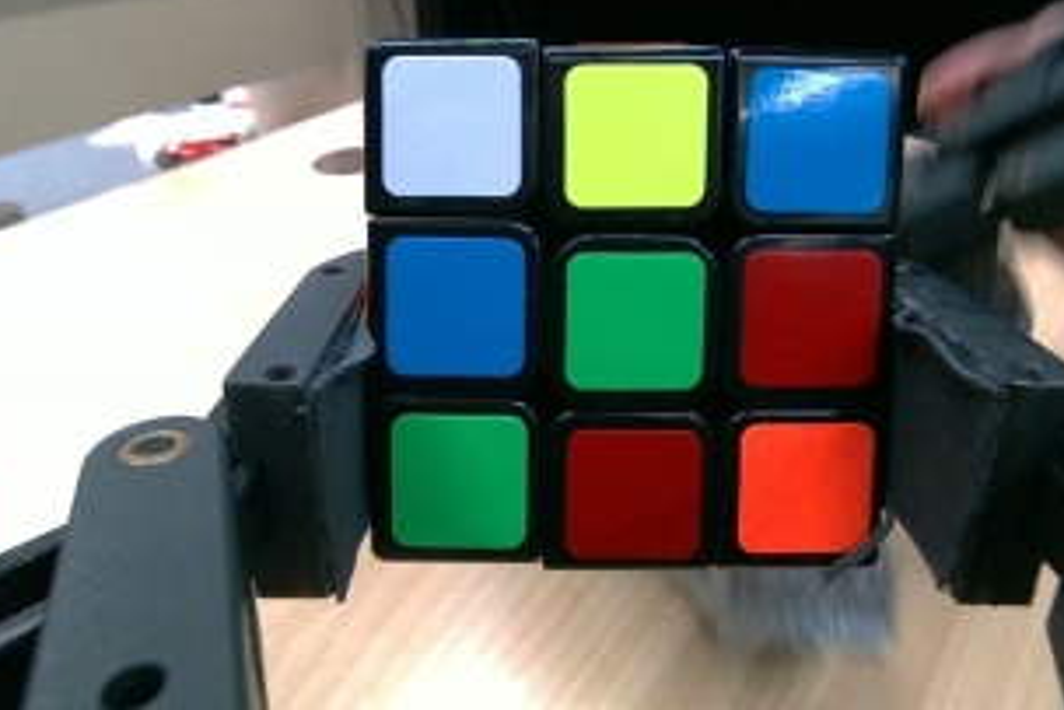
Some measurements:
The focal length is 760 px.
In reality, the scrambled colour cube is 6.0 cm wide.
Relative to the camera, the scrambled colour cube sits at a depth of 8.8 cm.
